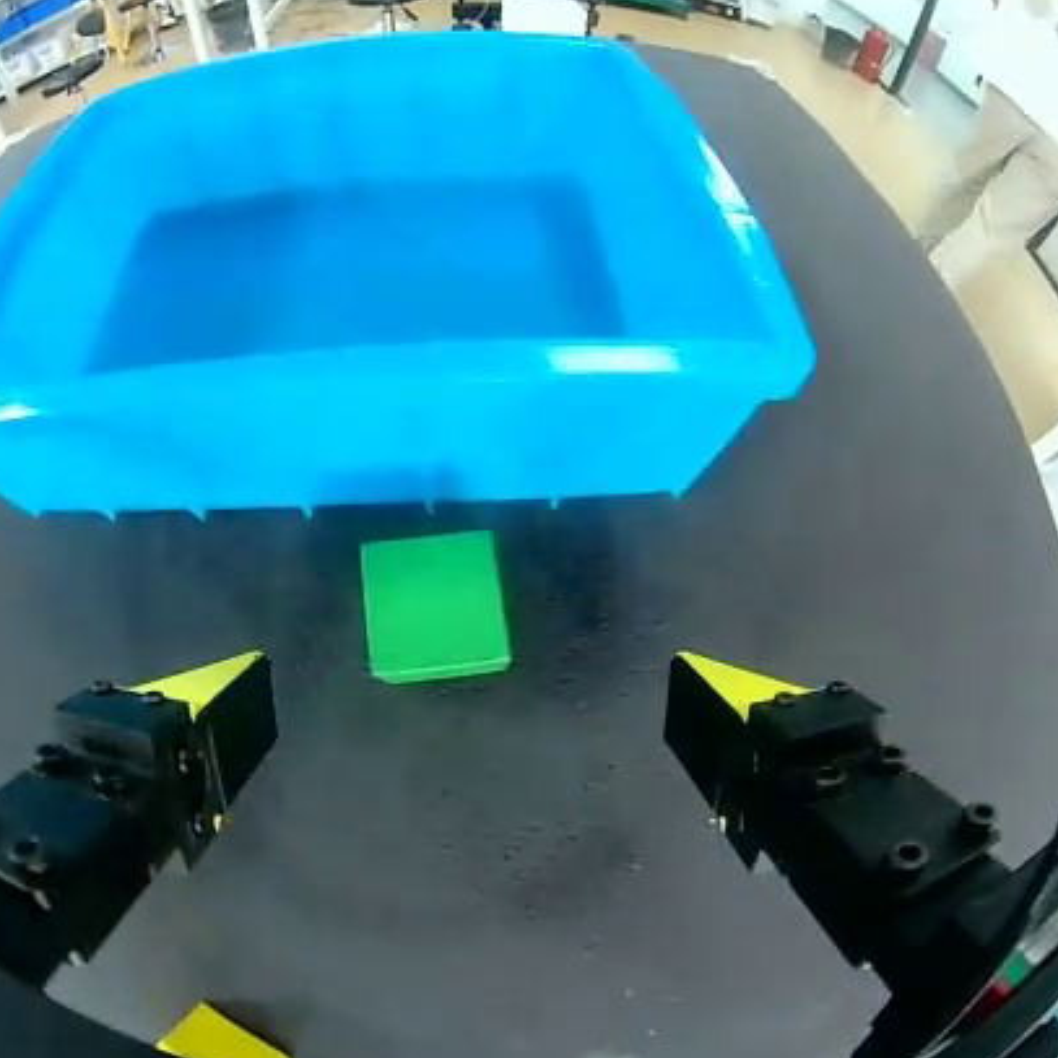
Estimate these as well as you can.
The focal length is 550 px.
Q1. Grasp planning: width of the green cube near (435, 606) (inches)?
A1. 1.2 inches or so.

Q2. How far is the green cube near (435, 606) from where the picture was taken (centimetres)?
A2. Looks like 11.5 centimetres.

